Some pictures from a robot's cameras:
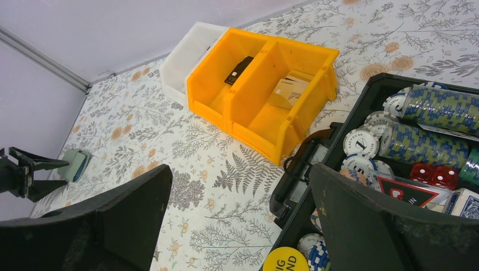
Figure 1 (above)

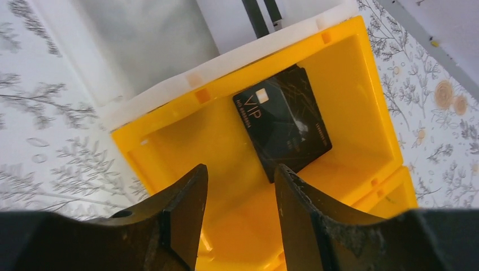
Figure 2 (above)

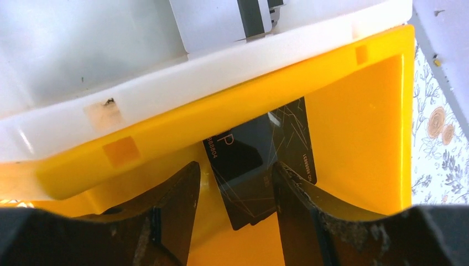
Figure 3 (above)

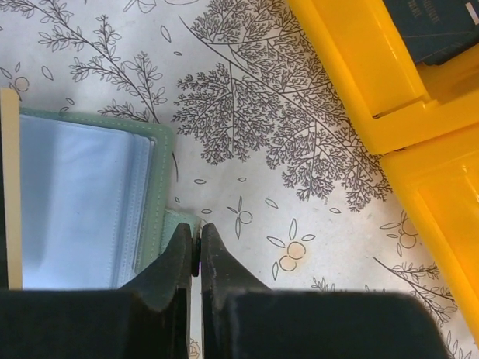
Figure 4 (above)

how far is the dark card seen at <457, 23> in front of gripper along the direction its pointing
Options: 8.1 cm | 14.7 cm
8.1 cm

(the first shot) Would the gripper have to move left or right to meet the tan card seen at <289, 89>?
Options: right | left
right

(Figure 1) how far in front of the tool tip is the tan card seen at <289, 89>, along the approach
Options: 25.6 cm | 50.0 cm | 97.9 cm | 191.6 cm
25.6 cm

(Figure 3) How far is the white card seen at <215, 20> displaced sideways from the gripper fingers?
1.1 cm to the left

